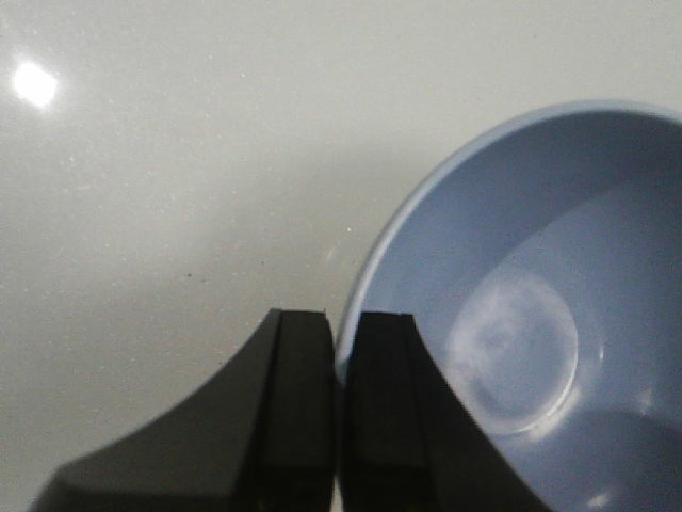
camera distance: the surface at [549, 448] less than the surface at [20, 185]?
yes
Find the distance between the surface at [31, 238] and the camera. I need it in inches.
roughly 7.5 inches
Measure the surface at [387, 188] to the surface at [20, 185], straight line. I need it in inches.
roughly 5.3 inches
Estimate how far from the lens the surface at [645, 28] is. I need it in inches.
roughly 8.6 inches
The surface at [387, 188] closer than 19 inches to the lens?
yes
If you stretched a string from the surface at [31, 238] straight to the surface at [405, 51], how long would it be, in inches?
roughly 6.2 inches
